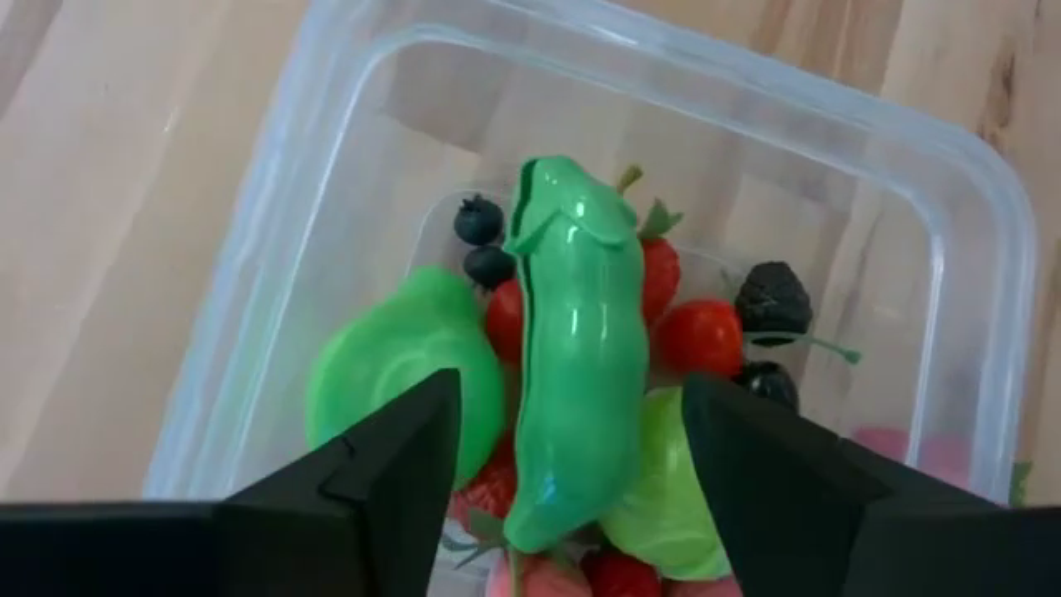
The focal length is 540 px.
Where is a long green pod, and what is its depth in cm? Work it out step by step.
Pixel: (572, 242)
Edges: (575, 528), (577, 165)
Apparent size = sqrt((577 - 575)**2 + (528 - 165)**2) = 363 px
Real size ~ 8.6 cm
Depth = focal length * real size / apparent size = 540 * 8.6 / 363 = 12.8 cm
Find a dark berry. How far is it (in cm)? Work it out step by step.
Pixel: (481, 218)
Edges: (468, 243), (489, 201)
Apparent size = sqrt((489 - 468)**2 + (243 - 201)**2) = 47 px
Real size ~ 1.4 cm
Depth = focal length * real size / apparent size = 540 * 1.4 / 47 = 16.1 cm
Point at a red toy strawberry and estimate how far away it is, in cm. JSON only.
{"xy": [605, 571], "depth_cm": 15.3}
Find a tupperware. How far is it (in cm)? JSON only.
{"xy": [436, 90], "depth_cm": 18.7}
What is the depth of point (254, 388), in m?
0.170
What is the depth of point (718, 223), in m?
0.199
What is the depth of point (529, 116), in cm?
19.1
